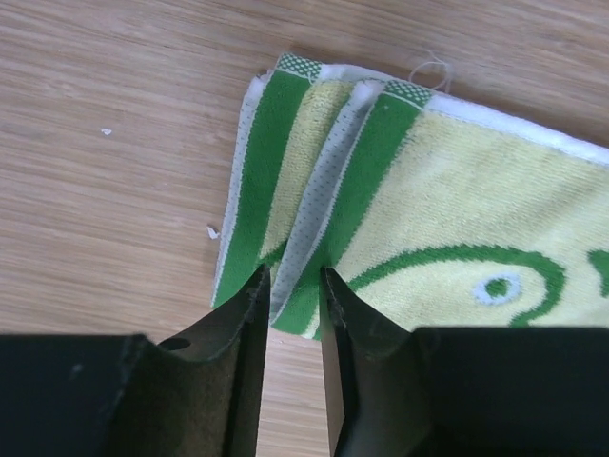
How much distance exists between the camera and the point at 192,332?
0.084m

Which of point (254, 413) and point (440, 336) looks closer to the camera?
point (440, 336)

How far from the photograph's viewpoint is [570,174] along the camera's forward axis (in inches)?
5.30

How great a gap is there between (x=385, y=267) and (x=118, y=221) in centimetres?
12.3

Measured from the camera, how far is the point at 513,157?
134 millimetres

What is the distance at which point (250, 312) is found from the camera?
0.097 metres

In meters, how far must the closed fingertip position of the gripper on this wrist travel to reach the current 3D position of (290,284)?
0.018

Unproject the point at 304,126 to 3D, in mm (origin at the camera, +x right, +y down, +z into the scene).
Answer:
(0, -37, 134)

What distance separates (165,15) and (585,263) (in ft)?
0.615

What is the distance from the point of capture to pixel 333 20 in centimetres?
12.1

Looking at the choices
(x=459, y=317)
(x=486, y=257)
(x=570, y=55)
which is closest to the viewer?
(x=570, y=55)

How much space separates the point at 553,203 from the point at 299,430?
229mm

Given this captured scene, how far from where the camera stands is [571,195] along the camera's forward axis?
138 mm

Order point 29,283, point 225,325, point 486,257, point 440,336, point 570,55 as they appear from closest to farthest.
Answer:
point 440,336, point 225,325, point 570,55, point 486,257, point 29,283

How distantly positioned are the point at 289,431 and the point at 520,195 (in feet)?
0.758

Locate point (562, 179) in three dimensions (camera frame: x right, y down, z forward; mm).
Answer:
(95, -19, 136)

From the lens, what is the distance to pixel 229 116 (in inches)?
5.58

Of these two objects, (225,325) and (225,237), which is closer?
(225,325)

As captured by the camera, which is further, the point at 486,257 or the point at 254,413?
the point at 486,257

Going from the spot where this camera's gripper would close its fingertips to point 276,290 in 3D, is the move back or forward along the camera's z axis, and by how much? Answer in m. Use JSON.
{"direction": "forward", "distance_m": 0.019}

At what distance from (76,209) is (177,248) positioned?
1.88 inches

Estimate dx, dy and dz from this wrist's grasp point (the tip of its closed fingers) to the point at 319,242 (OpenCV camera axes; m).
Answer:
(0.009, -0.013, 0.005)

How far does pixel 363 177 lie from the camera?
138 millimetres

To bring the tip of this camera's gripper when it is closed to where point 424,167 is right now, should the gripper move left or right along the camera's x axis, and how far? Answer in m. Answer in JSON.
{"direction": "right", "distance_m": 0.047}

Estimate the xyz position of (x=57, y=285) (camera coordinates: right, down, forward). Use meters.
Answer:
(-0.133, 0.029, 0.198)

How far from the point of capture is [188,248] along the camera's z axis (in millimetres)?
180

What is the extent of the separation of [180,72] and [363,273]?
0.349 ft
